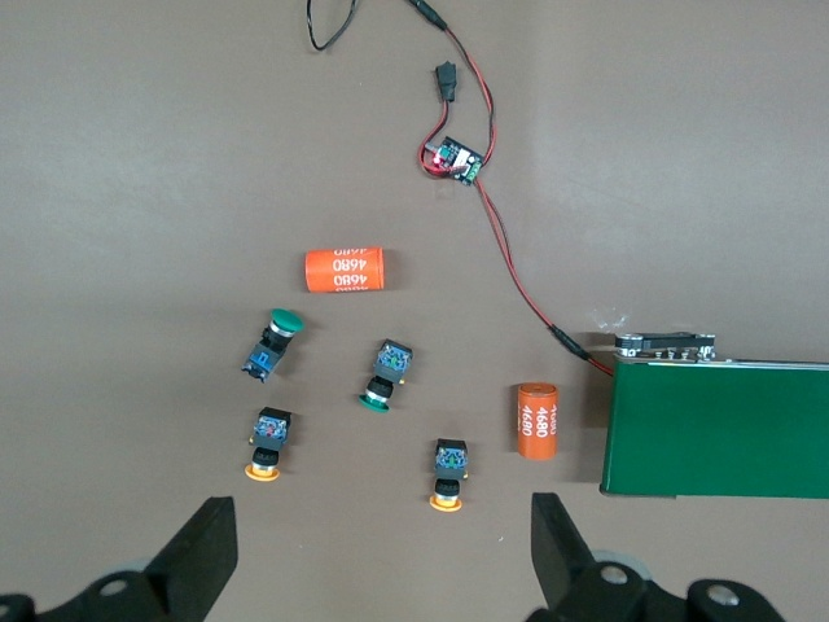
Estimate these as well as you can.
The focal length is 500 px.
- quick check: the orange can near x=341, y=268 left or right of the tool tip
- left
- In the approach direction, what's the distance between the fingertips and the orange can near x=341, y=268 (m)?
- about 0.376 m
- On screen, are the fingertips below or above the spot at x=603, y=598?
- above
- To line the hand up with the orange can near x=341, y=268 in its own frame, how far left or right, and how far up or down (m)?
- left: 0.072 m and up: 0.080 m
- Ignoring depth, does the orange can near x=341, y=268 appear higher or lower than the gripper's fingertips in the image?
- higher
